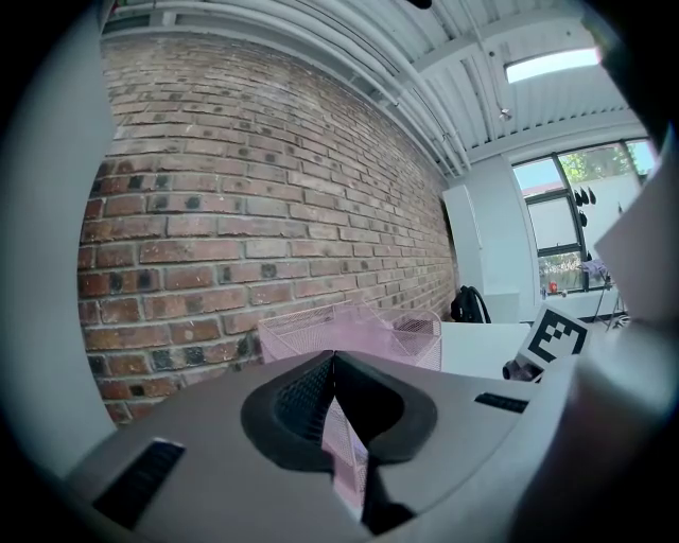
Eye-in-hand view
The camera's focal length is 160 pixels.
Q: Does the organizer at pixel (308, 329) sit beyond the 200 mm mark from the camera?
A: Yep
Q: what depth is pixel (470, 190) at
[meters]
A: 1.957 m
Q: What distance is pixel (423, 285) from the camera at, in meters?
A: 0.970 m
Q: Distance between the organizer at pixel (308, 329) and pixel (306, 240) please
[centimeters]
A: 26.1 cm
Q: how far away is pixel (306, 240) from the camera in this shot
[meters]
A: 0.472 m
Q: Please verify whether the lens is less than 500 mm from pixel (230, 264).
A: Yep
